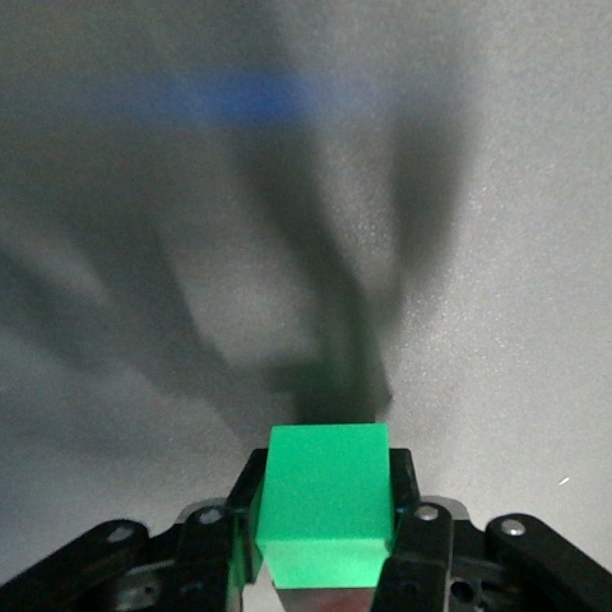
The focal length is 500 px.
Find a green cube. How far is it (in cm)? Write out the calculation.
Pixel: (327, 504)
Endpoints: (322, 426), (325, 586)
Size in the image = √((325 - 322)² + (586 - 426)²) = 160 px
Real size ≈ 4.4 cm
Depth = focal length × real size / size in the image = 500 × 4.4 / 160 = 13.8 cm
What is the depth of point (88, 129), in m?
0.098
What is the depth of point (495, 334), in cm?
14.3
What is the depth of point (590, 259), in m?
0.129
